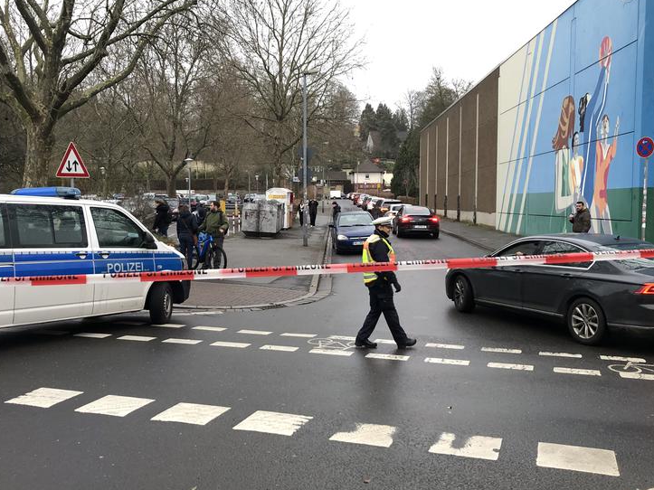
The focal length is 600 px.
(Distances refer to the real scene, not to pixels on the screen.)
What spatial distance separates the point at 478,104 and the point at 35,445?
35.5 meters

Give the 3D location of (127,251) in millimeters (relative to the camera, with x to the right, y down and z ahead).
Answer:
(-2805, 95, 8359)

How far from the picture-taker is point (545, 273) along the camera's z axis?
27.2 ft

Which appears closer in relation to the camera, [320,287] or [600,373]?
[600,373]

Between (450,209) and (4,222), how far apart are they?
131 feet

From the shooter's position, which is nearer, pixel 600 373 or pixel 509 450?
pixel 509 450

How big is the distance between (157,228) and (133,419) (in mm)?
11742

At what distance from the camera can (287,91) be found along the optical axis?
1559 inches

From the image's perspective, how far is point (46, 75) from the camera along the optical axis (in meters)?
15.9

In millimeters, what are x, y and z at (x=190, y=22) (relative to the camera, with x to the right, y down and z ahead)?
(-3733, -6088, 16364)

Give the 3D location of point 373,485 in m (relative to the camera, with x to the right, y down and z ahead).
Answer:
(0.28, 1.48, 3.70)

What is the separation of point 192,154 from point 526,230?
1112 inches

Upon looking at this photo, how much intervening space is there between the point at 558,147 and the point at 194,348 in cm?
1932

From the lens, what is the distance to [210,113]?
4294 cm

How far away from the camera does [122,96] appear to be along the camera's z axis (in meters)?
36.4

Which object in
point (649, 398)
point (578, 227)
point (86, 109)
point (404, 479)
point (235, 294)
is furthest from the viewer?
point (86, 109)

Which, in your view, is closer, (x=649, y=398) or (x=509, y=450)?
(x=509, y=450)

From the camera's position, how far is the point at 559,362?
267 inches

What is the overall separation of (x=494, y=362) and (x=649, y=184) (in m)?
12.3

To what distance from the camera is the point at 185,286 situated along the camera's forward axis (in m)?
9.27

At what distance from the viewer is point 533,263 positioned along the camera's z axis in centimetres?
841

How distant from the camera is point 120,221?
8465 millimetres

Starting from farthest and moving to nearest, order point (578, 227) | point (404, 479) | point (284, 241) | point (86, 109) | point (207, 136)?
point (207, 136) → point (86, 109) → point (284, 241) → point (578, 227) → point (404, 479)
